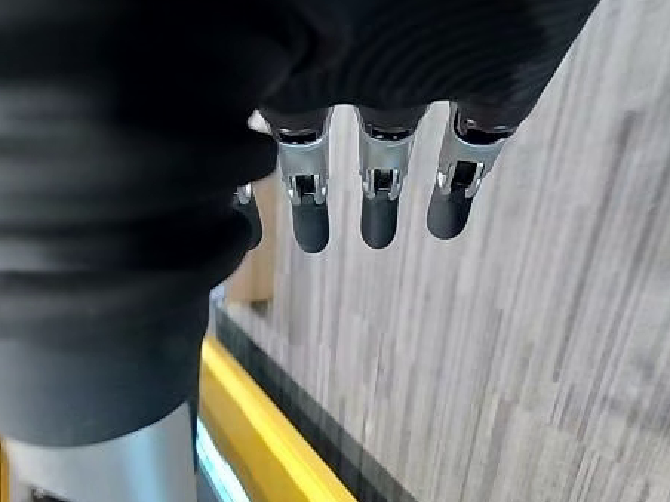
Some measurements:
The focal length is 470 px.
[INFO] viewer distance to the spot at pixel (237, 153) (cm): 5.8
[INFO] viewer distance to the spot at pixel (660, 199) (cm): 47.6
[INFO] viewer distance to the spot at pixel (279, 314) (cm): 116.2
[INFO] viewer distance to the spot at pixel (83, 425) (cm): 5.8
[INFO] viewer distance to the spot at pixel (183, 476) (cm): 7.0
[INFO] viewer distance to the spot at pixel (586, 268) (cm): 54.4
